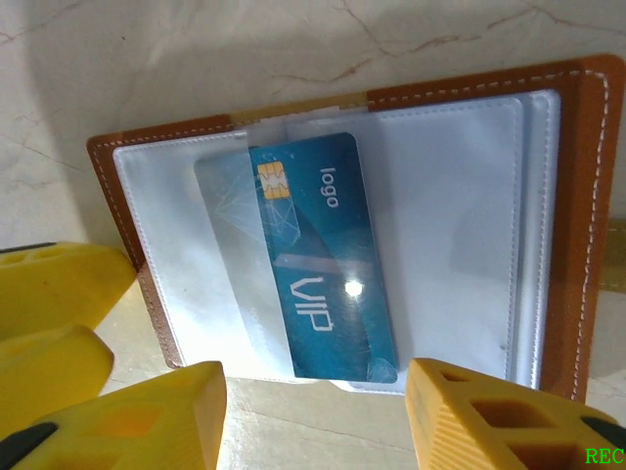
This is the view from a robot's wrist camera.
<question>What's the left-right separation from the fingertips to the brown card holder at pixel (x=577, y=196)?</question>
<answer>Right: 68 mm</answer>
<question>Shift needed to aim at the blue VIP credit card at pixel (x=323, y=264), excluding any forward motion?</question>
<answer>Right: 3 mm, up: 10 mm</answer>
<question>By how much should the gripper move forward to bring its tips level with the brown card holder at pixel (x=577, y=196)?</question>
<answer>~26 mm</answer>
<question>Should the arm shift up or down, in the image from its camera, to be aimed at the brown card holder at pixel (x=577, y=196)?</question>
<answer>Up</answer>
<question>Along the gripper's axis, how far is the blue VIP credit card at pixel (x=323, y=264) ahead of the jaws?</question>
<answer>~38 mm</answer>
